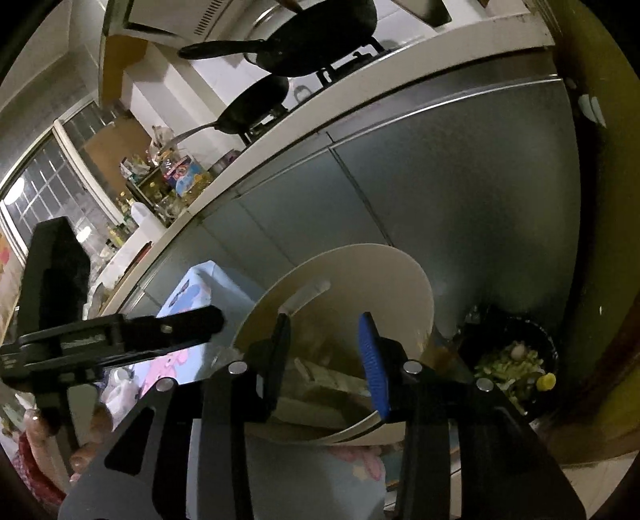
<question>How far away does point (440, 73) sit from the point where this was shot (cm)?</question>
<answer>It's 19.5 centimetres away.</answer>
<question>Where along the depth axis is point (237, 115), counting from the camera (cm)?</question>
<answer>Roughly 62.2 centimetres from the viewpoint.</answer>
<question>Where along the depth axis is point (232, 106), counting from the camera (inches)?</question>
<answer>Point (232, 106) sits about 23.0 inches away.</answer>
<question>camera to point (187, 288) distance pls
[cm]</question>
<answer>Approximately 40.4 centimetres.</answer>
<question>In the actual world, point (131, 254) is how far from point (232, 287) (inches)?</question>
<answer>approx 41.4 inches</answer>
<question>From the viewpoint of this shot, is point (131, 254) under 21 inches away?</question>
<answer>No.</answer>
